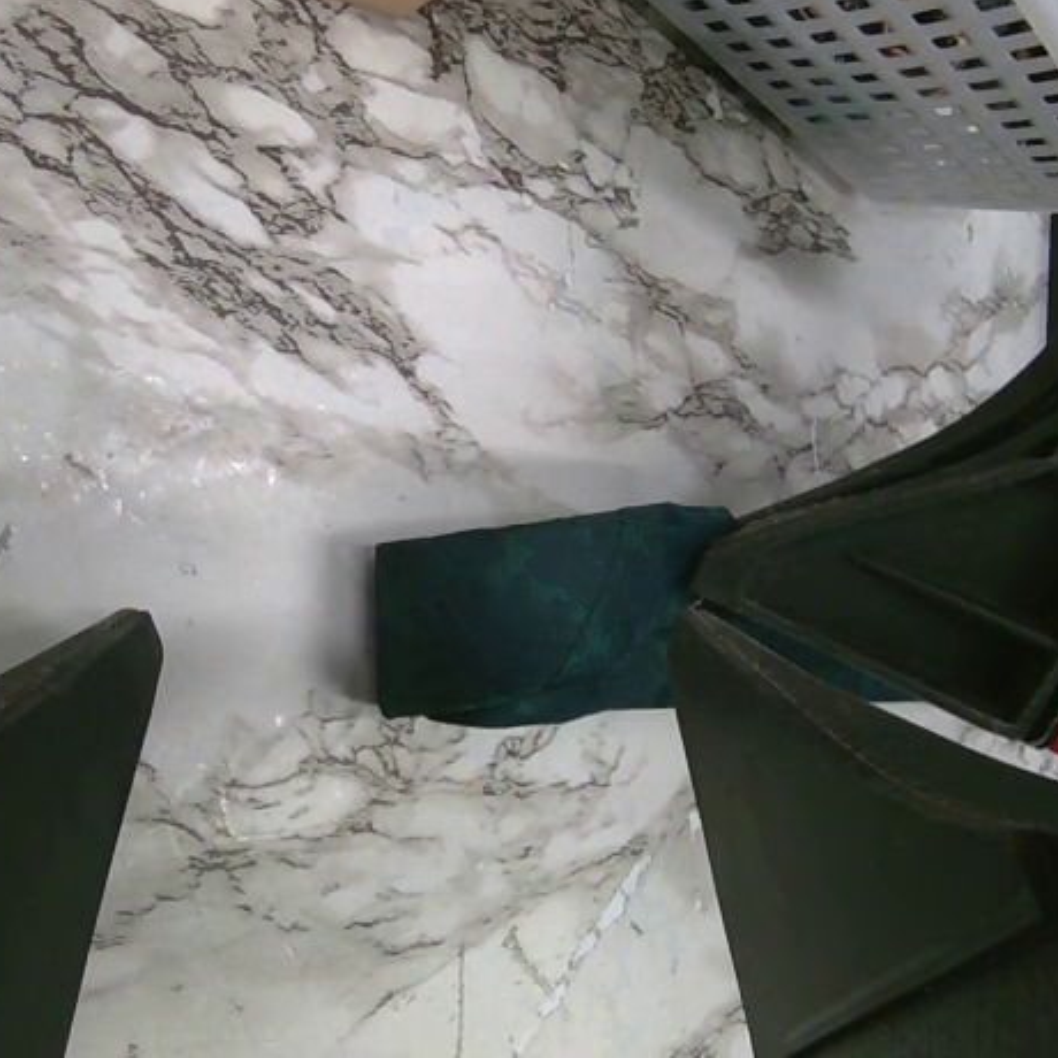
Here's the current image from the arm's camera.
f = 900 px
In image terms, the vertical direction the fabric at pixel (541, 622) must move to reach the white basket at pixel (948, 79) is up.
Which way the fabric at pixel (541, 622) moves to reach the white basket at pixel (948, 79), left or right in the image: right.
